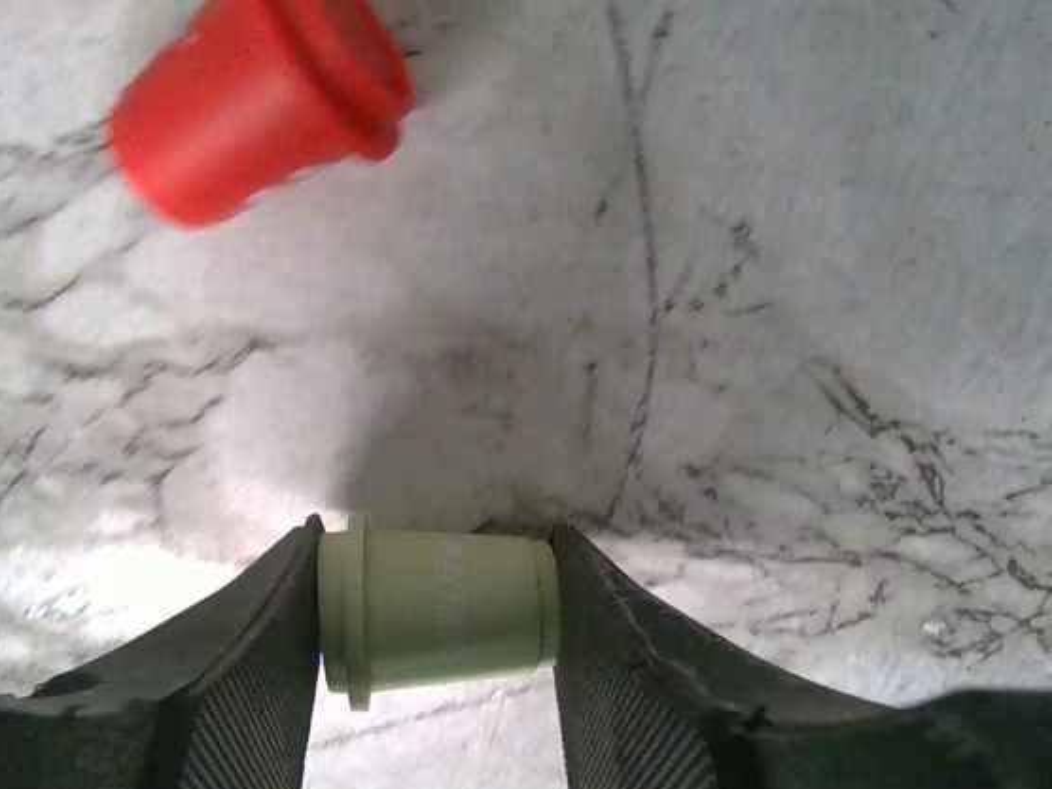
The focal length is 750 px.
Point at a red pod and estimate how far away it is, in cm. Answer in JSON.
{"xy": [271, 89], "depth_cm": 10.4}
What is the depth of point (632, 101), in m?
0.128
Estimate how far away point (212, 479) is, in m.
0.162
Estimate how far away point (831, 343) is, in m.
0.138
